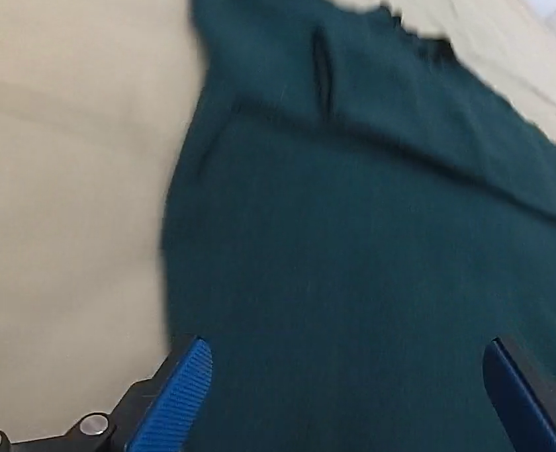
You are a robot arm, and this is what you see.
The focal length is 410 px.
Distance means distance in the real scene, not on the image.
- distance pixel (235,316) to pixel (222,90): 5.2 inches
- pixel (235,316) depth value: 6.9 inches
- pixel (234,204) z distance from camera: 7.9 inches
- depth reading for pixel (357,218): 9.2 inches
